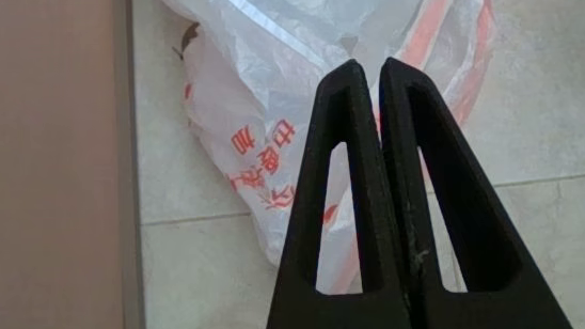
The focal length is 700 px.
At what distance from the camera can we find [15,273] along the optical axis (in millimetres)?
433

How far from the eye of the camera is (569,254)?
676 millimetres

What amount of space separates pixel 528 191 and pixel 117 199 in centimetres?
39.3

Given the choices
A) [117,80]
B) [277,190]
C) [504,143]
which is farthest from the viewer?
[504,143]

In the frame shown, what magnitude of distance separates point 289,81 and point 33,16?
0.195 metres

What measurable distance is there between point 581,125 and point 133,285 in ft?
1.521

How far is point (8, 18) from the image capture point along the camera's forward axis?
0.455m

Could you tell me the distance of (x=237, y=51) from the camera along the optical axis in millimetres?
536

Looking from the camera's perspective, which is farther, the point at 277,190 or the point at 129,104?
the point at 129,104

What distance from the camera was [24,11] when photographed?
1.570 feet

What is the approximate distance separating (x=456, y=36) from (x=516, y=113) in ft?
0.330

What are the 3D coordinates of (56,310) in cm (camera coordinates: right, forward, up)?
(-15.8, 47.9, -9.7)

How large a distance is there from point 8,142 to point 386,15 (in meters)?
0.335

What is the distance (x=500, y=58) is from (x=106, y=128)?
405 millimetres

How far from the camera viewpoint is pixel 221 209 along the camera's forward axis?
0.668 m

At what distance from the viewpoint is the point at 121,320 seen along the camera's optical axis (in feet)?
1.910

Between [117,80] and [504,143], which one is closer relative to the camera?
[117,80]

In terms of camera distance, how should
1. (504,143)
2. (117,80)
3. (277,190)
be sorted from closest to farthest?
1. (277,190)
2. (117,80)
3. (504,143)

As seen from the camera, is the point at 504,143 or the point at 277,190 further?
the point at 504,143

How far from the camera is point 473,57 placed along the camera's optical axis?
70.5 cm

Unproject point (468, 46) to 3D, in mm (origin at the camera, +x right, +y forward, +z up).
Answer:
(179, 703, 121)

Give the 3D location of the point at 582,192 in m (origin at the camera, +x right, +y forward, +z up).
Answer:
(0.288, 0.689, -0.028)

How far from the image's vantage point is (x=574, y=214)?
0.684 metres
